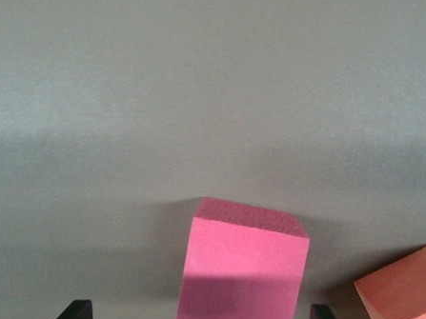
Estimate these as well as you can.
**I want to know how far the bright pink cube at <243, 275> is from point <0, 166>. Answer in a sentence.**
They're about 176 mm apart.

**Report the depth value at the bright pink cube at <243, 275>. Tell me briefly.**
182 mm, roughly.

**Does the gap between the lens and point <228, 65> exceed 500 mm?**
Nope.

